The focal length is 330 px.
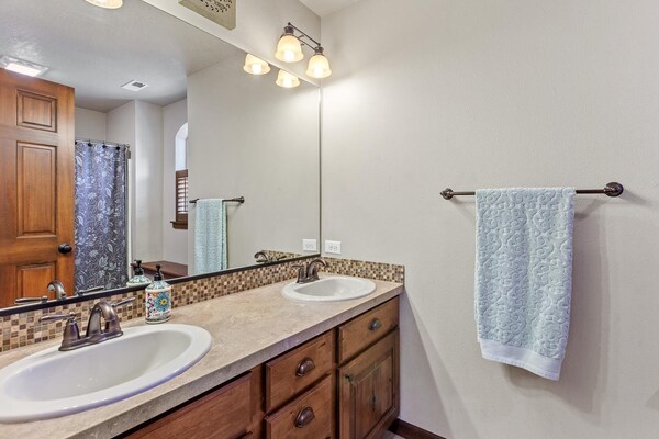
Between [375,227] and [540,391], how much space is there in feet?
3.53

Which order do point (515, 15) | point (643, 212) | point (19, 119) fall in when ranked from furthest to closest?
point (515, 15) > point (643, 212) > point (19, 119)

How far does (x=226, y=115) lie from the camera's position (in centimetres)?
175

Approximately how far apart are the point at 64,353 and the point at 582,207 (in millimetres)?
1872

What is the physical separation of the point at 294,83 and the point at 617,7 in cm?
156

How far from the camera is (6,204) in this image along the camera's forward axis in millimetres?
1009

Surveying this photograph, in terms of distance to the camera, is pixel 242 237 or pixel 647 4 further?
pixel 242 237

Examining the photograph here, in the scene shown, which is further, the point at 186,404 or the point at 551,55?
the point at 551,55

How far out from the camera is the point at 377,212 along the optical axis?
1897mm

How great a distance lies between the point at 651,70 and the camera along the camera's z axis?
120 cm

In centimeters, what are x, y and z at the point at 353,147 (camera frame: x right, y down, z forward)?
(15, -44, 199)

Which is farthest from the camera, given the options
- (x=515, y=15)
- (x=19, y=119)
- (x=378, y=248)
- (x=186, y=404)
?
(x=378, y=248)

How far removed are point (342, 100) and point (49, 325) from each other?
1.76 m

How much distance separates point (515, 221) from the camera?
1.38 m

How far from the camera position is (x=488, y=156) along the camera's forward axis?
5.07ft

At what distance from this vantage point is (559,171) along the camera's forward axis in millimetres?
1373

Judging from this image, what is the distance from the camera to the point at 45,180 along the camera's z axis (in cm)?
109

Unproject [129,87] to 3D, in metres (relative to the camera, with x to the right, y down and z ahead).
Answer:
(-0.81, -0.53, 1.32)

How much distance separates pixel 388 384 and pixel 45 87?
1.92 meters

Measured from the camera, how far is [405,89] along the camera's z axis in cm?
178

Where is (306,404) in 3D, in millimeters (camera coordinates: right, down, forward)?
(-81, 670, 1194)

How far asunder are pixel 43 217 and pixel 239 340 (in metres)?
0.77
